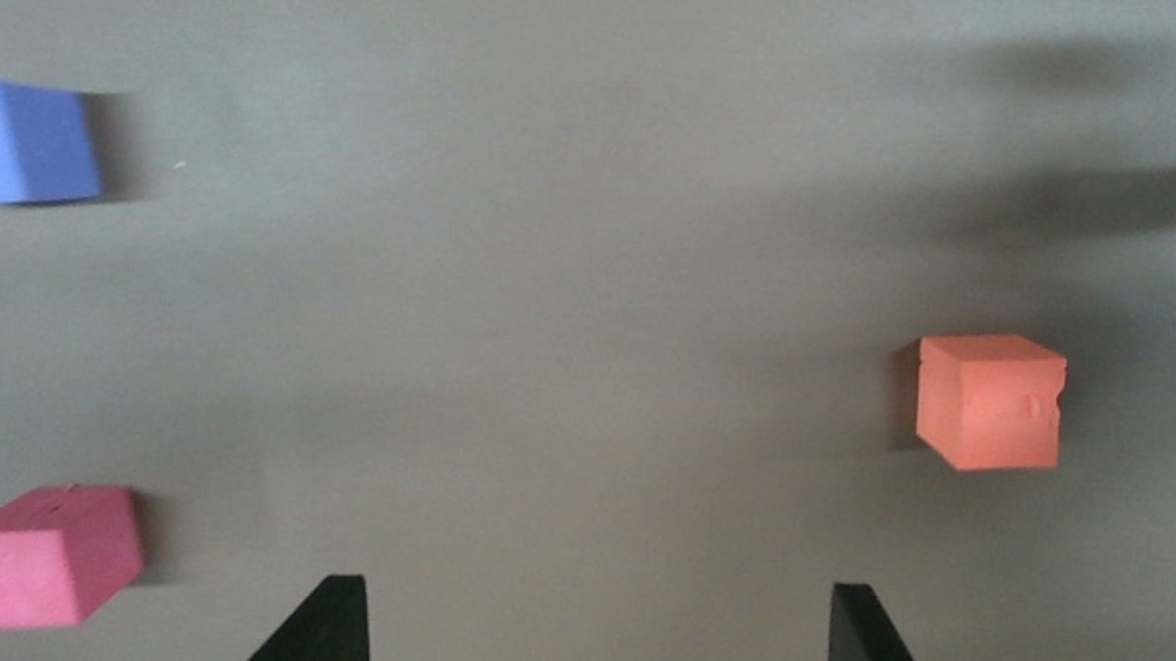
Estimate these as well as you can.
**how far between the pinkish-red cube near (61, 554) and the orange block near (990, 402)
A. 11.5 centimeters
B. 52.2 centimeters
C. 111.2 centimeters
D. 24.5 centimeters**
B

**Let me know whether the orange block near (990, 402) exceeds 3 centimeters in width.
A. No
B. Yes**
B

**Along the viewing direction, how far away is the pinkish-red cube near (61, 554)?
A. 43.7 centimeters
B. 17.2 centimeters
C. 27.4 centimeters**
A

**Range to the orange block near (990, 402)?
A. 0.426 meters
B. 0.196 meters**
A

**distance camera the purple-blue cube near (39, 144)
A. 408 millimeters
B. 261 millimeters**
A

